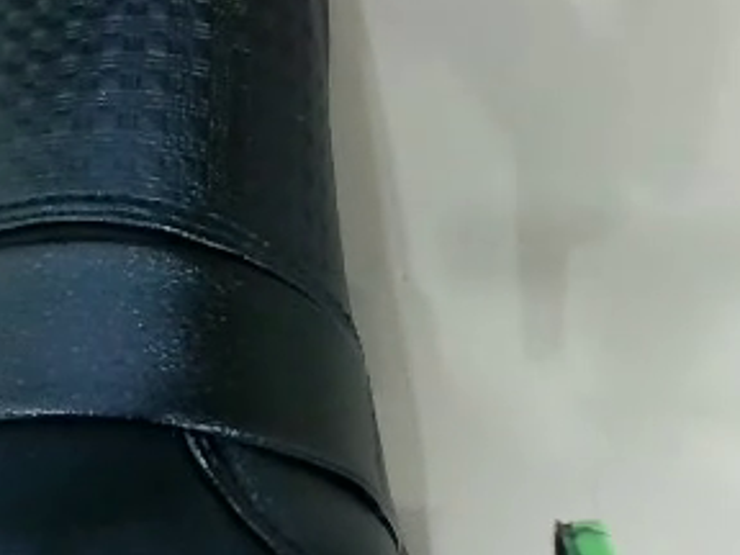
Seen from the camera, the shoe at (111,96) lies at a depth of 11.7 cm.
Depth comparison of the spot at (679,271) and the spot at (6,227): the farther is the spot at (679,271).
The z-distance from the camera to the spot at (296,96) is 13.5 cm.
Relative to the camera, the spot at (530,134) is deeper than the spot at (183,371) by 7.2 cm.
